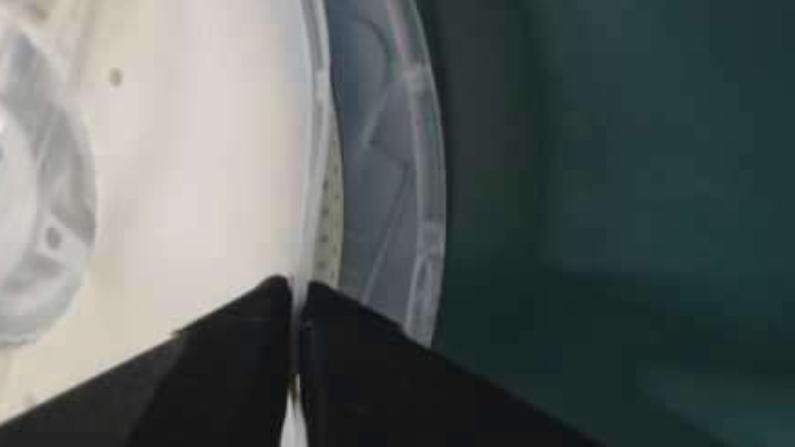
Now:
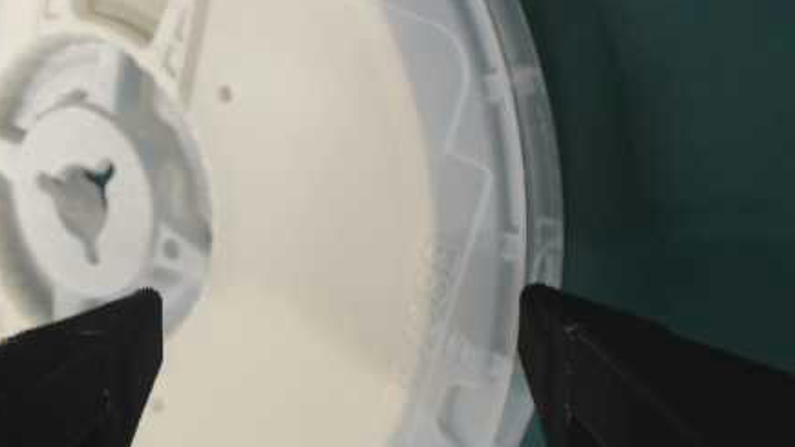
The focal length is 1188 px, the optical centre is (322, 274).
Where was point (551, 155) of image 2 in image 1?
moved
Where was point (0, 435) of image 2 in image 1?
on the gripper
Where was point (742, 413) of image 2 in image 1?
on the gripper
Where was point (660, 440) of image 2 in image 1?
on the gripper
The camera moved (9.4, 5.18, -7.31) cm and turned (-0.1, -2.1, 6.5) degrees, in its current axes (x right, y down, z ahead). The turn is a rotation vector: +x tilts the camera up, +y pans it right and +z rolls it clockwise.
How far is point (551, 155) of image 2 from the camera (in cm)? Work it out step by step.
In image 1: it moved, so can't triangulate
Depth ~ 16.0 cm
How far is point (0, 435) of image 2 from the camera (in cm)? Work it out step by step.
In image 1: it moves with the camera, so can't triangulate
Depth ~ 11.1 cm
